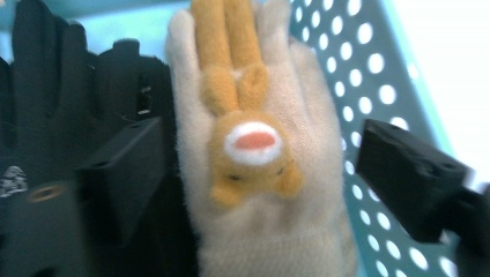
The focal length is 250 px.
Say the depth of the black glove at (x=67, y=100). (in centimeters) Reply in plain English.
The camera is separated from the black glove at (x=67, y=100) by 14.1 centimetres.
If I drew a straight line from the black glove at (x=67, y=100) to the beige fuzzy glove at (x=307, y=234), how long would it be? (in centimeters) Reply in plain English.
The actual distance between the black glove at (x=67, y=100) and the beige fuzzy glove at (x=307, y=234) is close to 14.7 centimetres.
